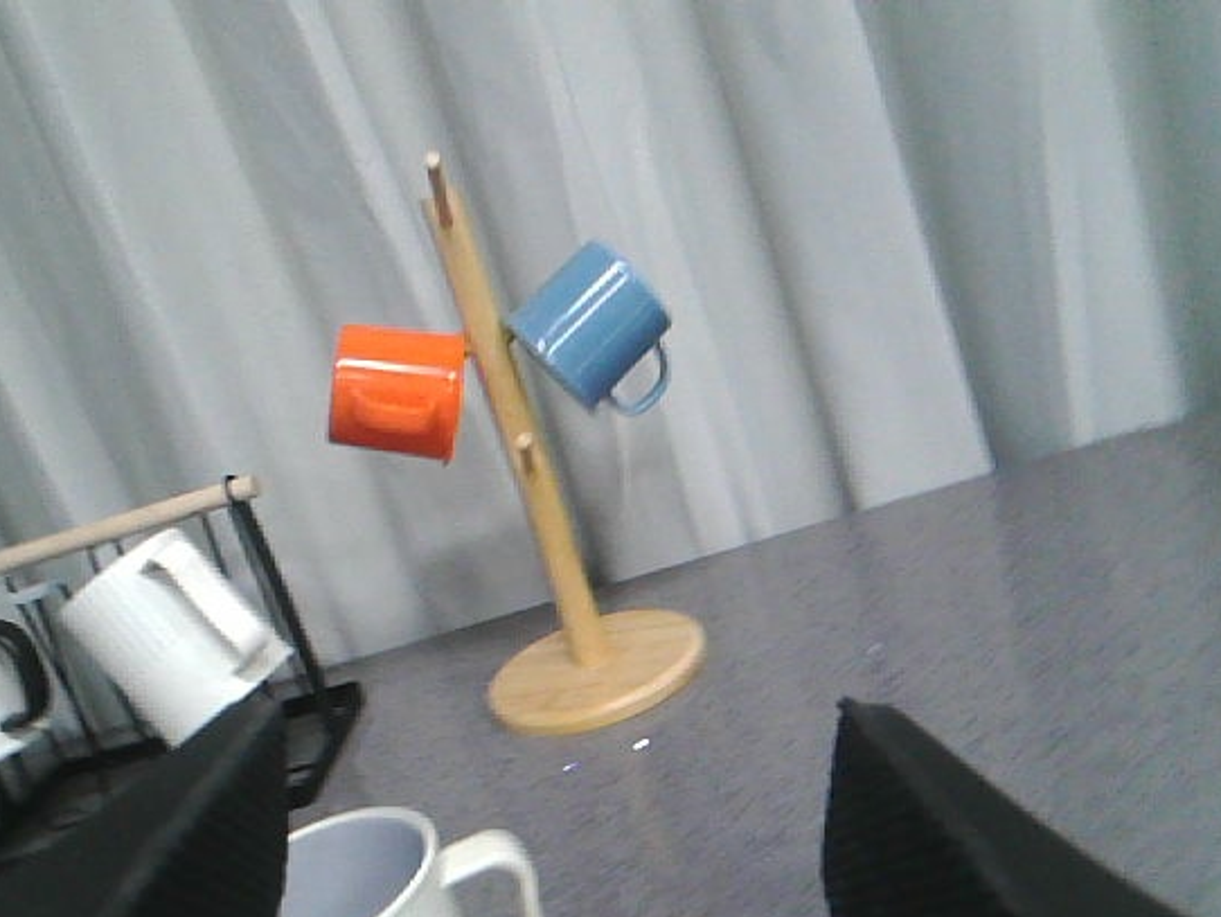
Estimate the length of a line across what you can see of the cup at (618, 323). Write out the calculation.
True size ≈ 7.1 cm
Edges: (560, 381), (651, 291)
Size in pixels = √((651 - 560)² + (381 - 291)²) = 128 px
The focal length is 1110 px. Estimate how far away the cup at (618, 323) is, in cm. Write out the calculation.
Distance from the camera = focal length · true size / size in pixels = 1110 · 7.1 / 128 = 61.6 cm
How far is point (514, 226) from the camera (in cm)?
75.9
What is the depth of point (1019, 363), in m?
0.763
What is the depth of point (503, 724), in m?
0.650
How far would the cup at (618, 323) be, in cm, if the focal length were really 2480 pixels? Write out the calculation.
Distance from the camera = focal length · true size / size in pixels = 2480 · 7.1 / 128 = 137.6 cm
